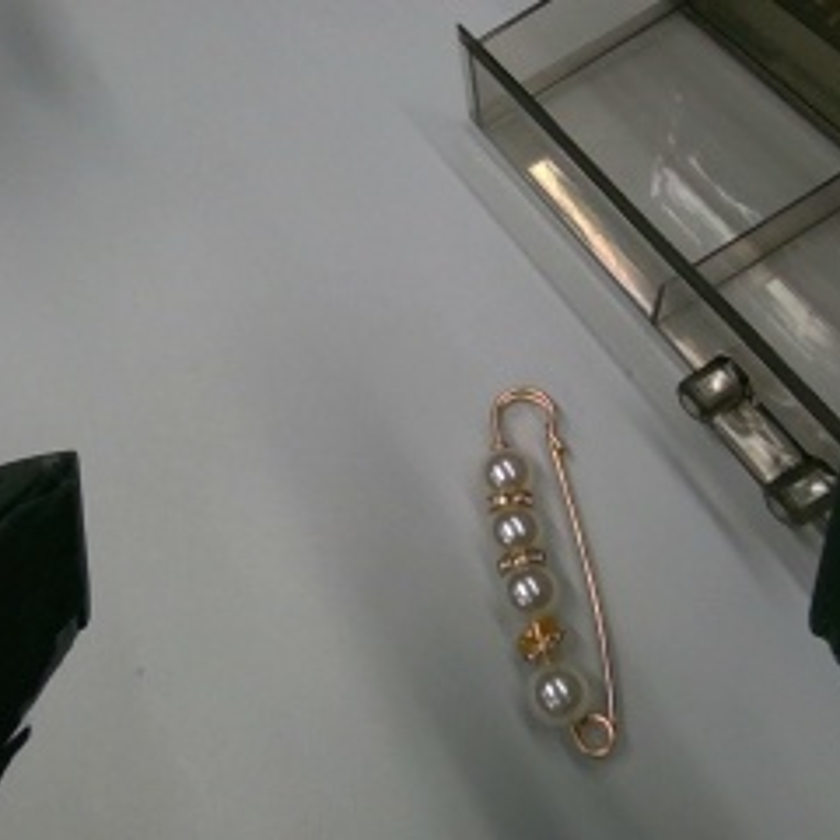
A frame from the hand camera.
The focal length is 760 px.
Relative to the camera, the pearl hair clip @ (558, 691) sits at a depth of 14 centimetres.
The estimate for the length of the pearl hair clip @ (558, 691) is 8 centimetres.
